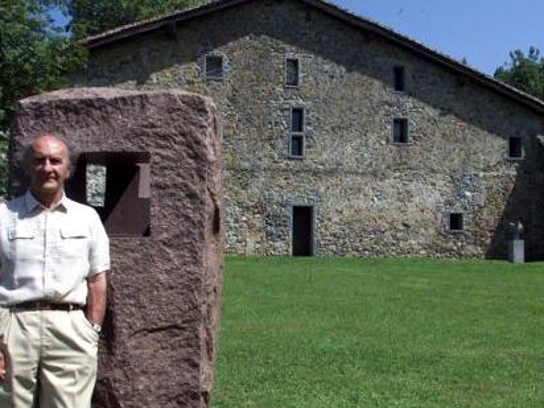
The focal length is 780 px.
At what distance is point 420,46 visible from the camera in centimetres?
2501

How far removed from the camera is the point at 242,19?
2466 centimetres

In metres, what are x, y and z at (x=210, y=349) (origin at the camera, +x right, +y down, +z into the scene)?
(-0.35, 0.83, 4.49)

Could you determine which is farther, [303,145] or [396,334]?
[303,145]

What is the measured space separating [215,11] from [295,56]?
113 inches

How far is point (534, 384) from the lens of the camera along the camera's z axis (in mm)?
6228

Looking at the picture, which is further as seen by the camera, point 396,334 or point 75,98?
point 396,334

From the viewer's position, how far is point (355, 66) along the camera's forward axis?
2537cm

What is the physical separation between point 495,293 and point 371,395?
813cm

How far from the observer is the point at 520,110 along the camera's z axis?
26.3 metres

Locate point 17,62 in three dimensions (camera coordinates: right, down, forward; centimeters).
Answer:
(-535, -298, 1671)

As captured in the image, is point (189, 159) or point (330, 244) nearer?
point (189, 159)

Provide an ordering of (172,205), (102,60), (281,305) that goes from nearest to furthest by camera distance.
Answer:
(172,205) < (281,305) < (102,60)

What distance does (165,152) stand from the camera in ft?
14.0

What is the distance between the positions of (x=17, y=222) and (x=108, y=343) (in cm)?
96

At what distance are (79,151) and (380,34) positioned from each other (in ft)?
72.0

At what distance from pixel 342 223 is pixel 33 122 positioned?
21202 millimetres

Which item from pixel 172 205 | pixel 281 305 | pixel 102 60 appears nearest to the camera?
pixel 172 205

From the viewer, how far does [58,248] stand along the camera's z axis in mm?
3483

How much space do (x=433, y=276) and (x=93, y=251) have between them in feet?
46.5

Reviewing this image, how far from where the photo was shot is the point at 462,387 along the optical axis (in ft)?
20.2

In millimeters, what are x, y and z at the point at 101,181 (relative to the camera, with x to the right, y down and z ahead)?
(-5069, -669, 23460)

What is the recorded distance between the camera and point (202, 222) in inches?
167
